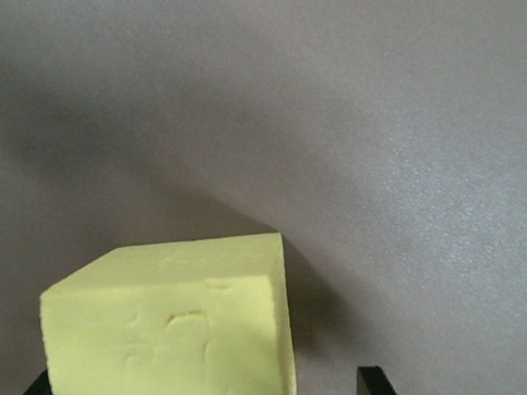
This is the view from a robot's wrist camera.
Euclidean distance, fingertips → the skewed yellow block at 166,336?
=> 5.0 cm
